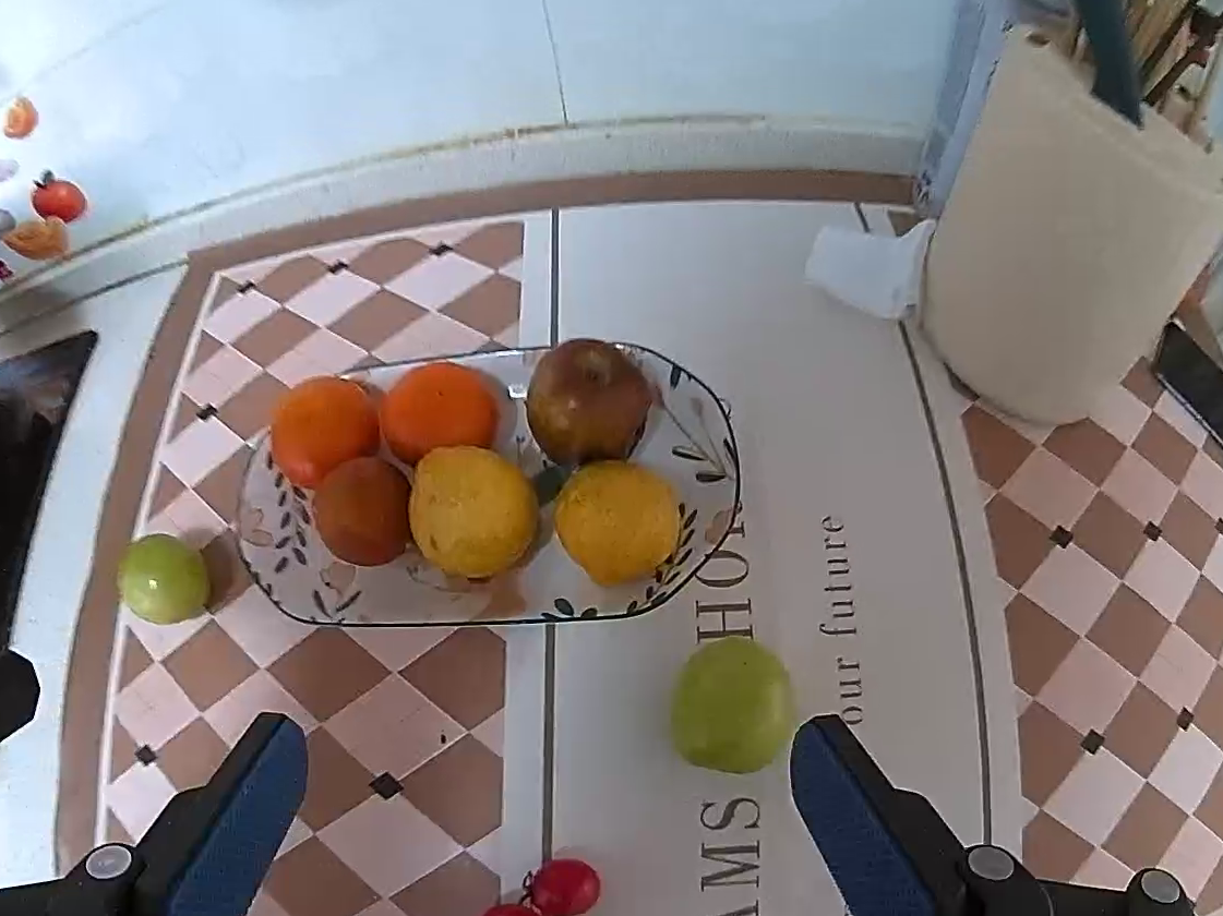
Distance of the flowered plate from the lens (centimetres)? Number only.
35.2
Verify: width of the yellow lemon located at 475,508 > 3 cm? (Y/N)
Y
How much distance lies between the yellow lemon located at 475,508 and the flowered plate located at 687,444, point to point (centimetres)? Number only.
12.5
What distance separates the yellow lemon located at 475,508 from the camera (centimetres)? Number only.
30.1
